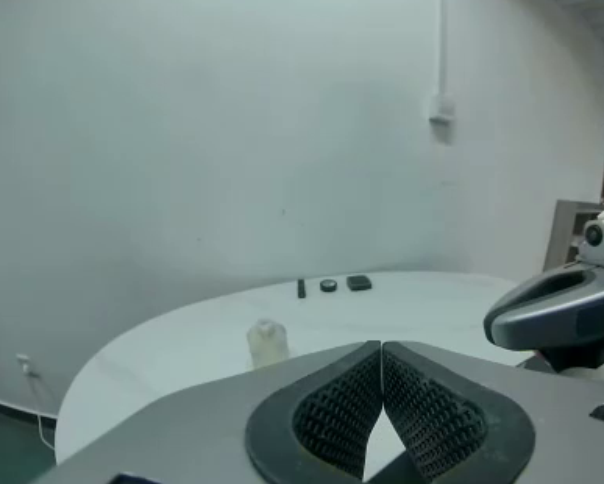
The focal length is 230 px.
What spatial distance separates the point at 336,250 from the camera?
757mm

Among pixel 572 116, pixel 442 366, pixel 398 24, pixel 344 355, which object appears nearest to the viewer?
pixel 442 366

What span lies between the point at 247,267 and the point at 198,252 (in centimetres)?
14.8

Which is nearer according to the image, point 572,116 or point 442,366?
point 442,366

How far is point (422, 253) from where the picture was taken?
31.65 inches

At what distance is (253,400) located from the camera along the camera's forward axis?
65 millimetres

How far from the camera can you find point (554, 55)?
58.1cm

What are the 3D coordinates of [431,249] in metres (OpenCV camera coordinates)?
(0.488, 0.032, 0.804)

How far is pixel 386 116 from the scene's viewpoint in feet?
2.133

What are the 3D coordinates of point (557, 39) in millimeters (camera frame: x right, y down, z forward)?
(1384, -1218, 548)

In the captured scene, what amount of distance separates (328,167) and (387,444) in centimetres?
65.9

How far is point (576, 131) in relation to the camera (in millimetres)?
735

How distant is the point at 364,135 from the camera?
2.172ft

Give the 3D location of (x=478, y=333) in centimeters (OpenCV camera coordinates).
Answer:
(39.1, 22.4, 42.4)

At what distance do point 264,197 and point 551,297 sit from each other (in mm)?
668

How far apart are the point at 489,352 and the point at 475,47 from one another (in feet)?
3.536

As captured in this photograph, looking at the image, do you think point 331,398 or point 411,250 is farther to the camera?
point 411,250

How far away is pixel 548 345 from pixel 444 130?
0.829 m

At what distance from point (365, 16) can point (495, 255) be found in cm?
113.9

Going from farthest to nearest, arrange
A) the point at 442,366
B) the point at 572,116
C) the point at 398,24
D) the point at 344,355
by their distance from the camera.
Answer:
the point at 572,116, the point at 398,24, the point at 344,355, the point at 442,366

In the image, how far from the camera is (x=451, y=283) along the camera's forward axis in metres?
0.664

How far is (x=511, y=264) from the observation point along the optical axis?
908mm

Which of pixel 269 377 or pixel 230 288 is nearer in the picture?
pixel 269 377
